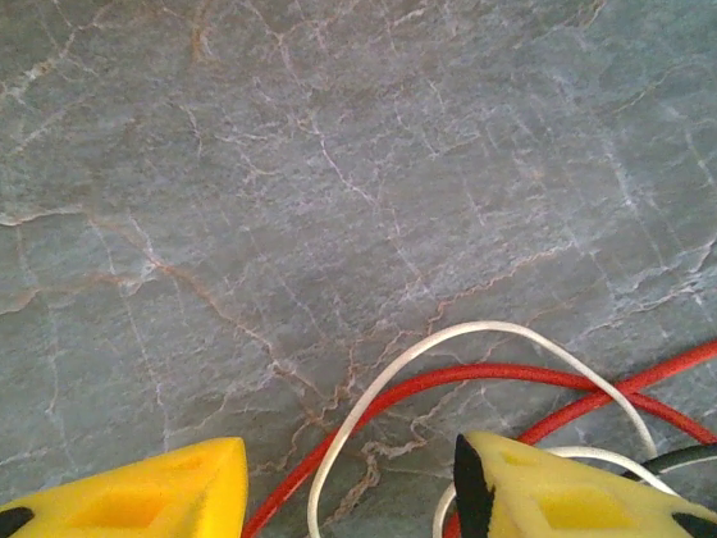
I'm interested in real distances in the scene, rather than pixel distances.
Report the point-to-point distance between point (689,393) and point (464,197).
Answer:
It's about 2.8 inches.
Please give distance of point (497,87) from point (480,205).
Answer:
Roughly 1.2 inches.
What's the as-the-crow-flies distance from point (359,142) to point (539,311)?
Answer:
~2.3 inches
